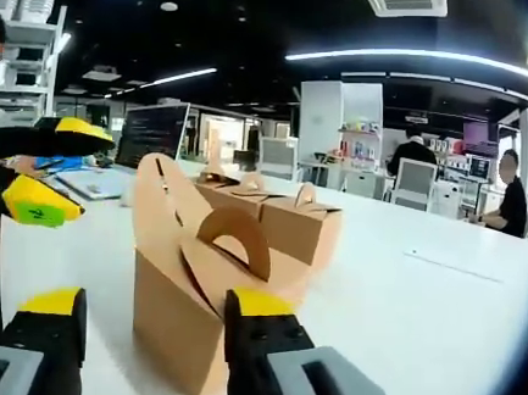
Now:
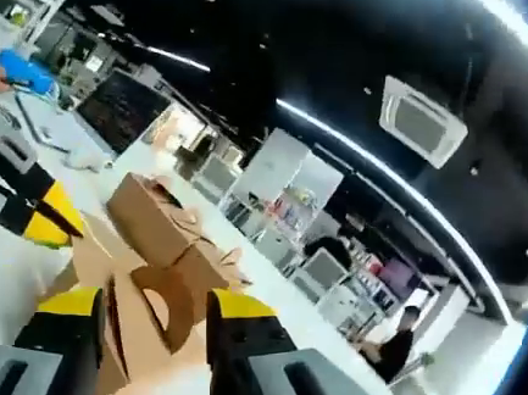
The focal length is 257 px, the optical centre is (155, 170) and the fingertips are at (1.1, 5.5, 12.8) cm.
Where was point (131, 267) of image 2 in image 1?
[196, 230]
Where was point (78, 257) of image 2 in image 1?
[143, 245]
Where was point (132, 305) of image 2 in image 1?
[204, 257]
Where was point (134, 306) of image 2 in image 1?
[207, 257]
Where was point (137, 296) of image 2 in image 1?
[209, 249]
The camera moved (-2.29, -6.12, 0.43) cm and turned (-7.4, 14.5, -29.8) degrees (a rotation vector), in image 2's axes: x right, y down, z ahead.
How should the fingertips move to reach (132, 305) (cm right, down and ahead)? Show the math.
Same point in image 1: (204, 257)
Lens distortion: too large to triangulate
Estimated depth ≈ 16.1 cm
Right of the camera ≈ -1.6 cm
Down from the camera ≈ 9.4 cm
From the fingertips = (right, down, depth) − fingertips = (-1.6, 9.4, 16.1) − (1.1, 5.5, 12.8) = (-2.7, 3.9, 3.3) cm
Between the fingers? no
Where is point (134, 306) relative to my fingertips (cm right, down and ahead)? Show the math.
Same point in image 1: (207, 257)
Lens distortion: too large to triangulate
Estimated depth ≈ 16.1 cm
Right of the camera ≈ -1.4 cm
Down from the camera ≈ 9.5 cm
From the fingertips = (right, down, depth) − fingertips = (-1.4, 9.5, 16.1) − (1.1, 5.5, 12.8) = (-2.5, 4.0, 3.3) cm
Between the fingers? no
